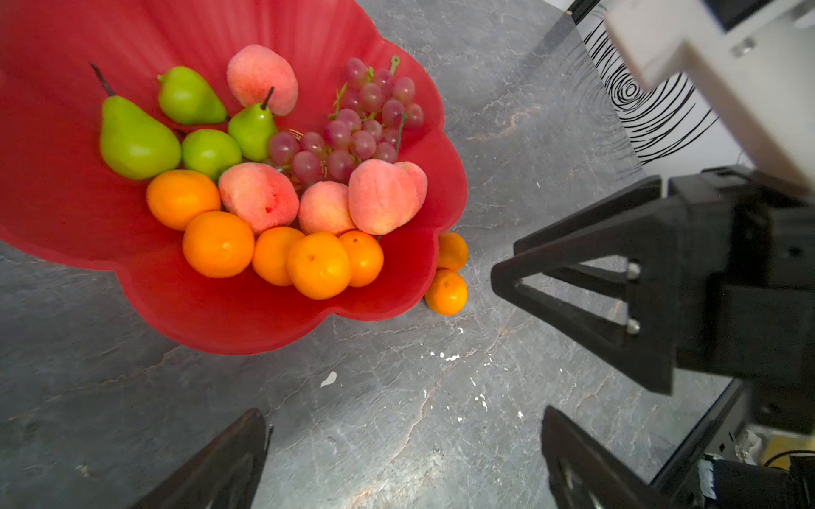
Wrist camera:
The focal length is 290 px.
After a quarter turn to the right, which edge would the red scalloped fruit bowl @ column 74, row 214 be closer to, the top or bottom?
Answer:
top
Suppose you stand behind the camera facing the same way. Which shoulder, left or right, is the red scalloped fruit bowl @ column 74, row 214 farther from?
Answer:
right
